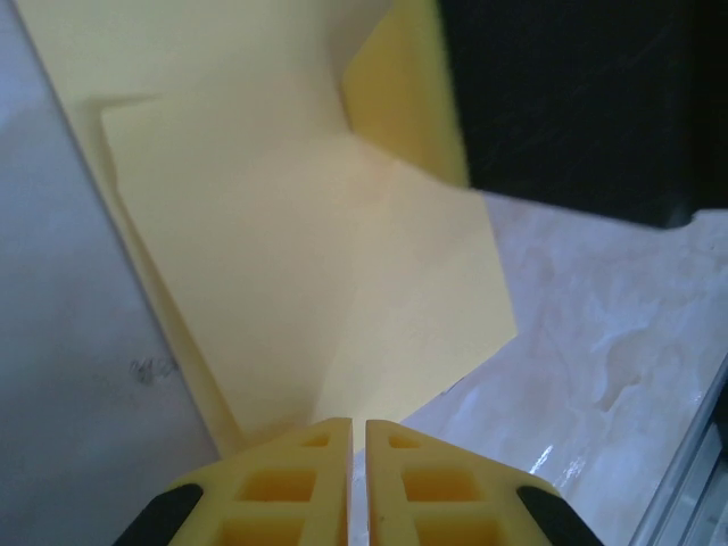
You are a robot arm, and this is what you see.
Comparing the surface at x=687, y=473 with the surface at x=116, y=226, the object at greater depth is the surface at x=687, y=473.
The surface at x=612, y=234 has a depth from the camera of 175 mm.
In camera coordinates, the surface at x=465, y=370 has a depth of 133 mm.
